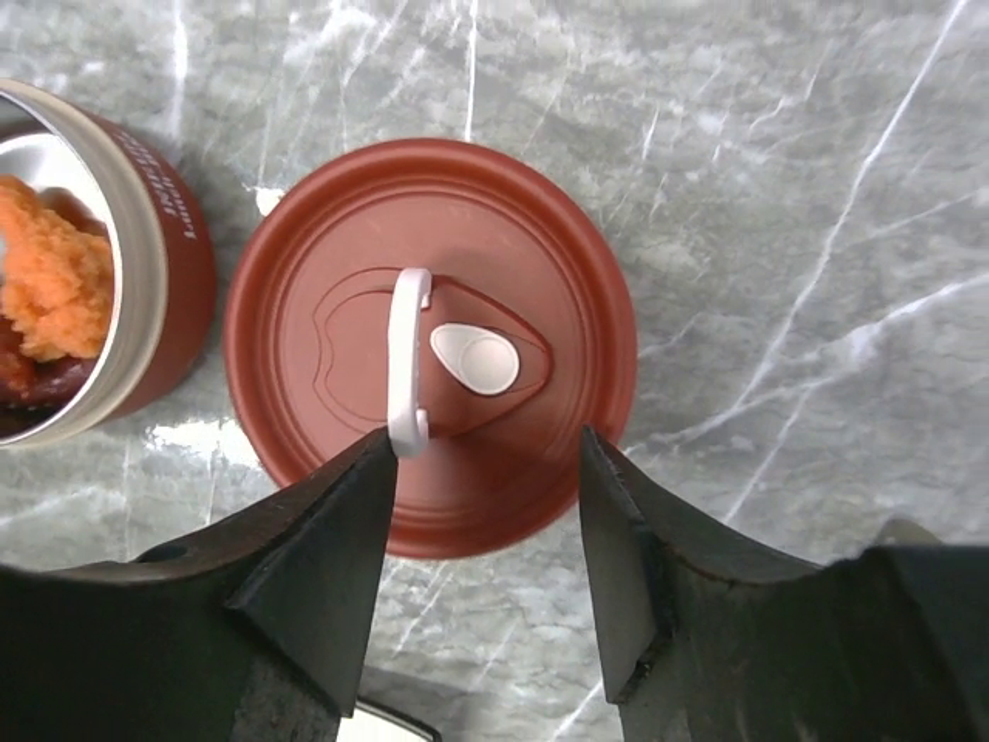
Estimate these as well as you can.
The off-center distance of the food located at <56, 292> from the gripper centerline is 135 mm to the left.
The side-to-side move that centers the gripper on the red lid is 9 mm to the right.
